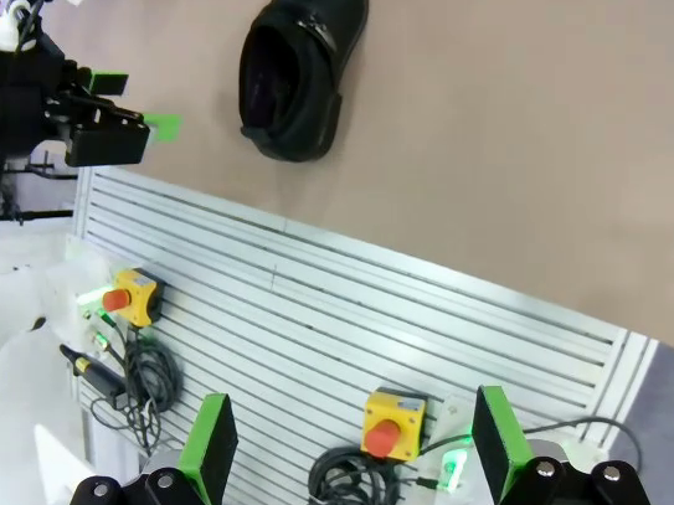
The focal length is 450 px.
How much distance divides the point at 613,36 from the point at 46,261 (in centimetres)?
122.4

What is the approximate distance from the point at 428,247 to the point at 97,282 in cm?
64.7

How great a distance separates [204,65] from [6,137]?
0.34m

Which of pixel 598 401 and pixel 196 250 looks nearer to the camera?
pixel 598 401

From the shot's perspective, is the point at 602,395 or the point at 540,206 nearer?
the point at 540,206

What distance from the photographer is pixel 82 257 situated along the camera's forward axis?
0.80m

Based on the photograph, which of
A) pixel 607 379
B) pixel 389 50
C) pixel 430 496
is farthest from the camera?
pixel 430 496

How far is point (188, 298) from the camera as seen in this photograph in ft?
2.44

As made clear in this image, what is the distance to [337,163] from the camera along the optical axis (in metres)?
0.46

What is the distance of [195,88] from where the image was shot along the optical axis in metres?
0.52

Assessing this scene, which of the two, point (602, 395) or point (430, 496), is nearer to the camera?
point (602, 395)

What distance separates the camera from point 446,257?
42.3 cm

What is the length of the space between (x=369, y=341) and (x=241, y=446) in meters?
0.33

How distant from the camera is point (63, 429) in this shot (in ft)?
6.22

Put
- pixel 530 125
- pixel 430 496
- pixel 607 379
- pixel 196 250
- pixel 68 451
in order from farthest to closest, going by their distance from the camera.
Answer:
1. pixel 68 451
2. pixel 196 250
3. pixel 430 496
4. pixel 607 379
5. pixel 530 125

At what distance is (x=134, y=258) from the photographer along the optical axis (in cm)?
79.0

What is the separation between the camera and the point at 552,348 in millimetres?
511

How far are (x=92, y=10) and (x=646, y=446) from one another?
1.80 m

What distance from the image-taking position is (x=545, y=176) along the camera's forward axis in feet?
1.24

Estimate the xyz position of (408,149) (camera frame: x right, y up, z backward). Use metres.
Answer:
(0.069, 0.100, -0.427)

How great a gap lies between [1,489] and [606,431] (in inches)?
97.07

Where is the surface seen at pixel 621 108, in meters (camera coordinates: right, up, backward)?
(0.256, 0.134, -0.339)

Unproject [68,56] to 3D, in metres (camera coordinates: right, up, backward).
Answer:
(-0.465, 0.343, -0.636)
